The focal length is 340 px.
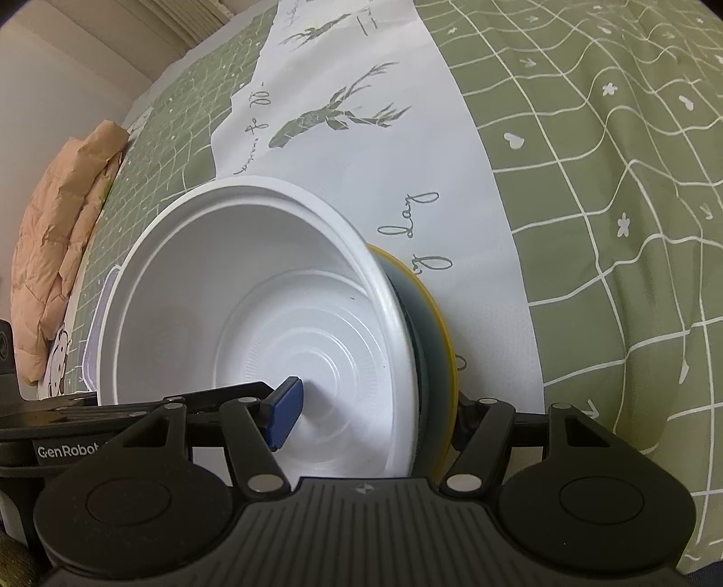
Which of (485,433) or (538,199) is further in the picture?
(538,199)

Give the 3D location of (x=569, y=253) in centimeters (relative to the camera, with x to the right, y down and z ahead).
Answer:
(12.1, -3.1, 17.2)

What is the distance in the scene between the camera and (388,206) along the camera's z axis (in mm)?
241

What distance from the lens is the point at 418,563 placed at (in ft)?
0.121

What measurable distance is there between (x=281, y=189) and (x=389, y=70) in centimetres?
29.6

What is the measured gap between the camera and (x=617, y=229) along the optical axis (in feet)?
0.490

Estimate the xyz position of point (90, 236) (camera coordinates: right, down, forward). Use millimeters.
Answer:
(-741, -185, 674)

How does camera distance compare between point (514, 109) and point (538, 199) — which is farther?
point (514, 109)

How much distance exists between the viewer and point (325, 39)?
0.344 m

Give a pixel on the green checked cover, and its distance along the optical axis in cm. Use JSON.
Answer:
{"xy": [609, 225], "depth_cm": 15.9}

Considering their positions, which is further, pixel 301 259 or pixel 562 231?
pixel 562 231

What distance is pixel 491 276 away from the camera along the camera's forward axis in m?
0.192

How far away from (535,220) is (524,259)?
2.9cm

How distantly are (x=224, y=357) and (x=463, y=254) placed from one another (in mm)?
152

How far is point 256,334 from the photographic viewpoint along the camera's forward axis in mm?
160

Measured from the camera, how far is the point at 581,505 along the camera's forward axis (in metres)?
0.043

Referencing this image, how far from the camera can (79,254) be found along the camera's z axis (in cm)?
65.2

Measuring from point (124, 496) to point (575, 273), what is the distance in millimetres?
213
